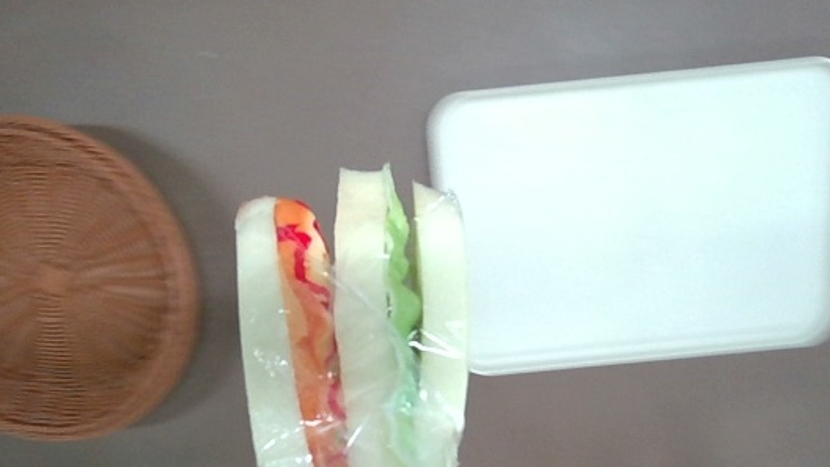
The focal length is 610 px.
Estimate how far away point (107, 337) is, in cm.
58.8
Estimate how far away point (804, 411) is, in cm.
62.1
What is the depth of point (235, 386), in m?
0.615
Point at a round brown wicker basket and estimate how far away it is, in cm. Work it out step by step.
Pixel: (60, 286)
Edge pixels: (58, 123), (58, 439)
Apparent size = 439 - 123 = 316 px
Physical size ≈ 29.0 cm
Depth = focal length × physical size / apparent size = 610 × 29.0 / 316 = 56.0 cm
